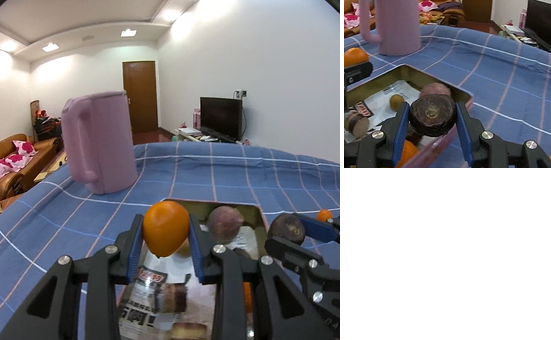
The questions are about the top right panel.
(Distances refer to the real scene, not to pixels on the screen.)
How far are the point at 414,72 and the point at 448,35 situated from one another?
0.717ft

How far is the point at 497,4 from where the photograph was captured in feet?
11.80

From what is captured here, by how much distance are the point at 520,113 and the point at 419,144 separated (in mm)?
178

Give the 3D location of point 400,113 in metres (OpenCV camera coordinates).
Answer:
(-0.032, 0.021, 0.101)

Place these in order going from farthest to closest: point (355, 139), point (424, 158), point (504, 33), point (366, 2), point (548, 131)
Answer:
1. point (504, 33)
2. point (366, 2)
3. point (548, 131)
4. point (355, 139)
5. point (424, 158)

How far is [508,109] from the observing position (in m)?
0.25

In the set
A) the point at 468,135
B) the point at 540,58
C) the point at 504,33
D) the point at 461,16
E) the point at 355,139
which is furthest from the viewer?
the point at 461,16

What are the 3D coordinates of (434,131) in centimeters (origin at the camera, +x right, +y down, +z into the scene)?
(-0.9, 3.4, 10.4)

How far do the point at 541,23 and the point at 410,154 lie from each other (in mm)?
1869

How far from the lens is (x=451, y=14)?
9.943ft

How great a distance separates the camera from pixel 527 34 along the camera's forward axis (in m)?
1.75

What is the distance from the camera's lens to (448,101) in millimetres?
117

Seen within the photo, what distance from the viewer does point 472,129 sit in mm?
88

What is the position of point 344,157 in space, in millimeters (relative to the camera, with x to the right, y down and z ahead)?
(-52, 41, 59)

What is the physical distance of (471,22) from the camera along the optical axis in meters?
4.07

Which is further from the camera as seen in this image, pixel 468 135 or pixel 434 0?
pixel 434 0

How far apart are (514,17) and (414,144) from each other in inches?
119.34

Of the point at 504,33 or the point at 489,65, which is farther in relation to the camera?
the point at 504,33

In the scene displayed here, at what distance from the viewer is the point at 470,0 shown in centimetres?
378.4

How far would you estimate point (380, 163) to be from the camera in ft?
0.21

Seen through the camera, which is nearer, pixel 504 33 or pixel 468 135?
pixel 468 135

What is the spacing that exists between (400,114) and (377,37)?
1.098 ft

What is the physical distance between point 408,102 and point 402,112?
15.7 centimetres
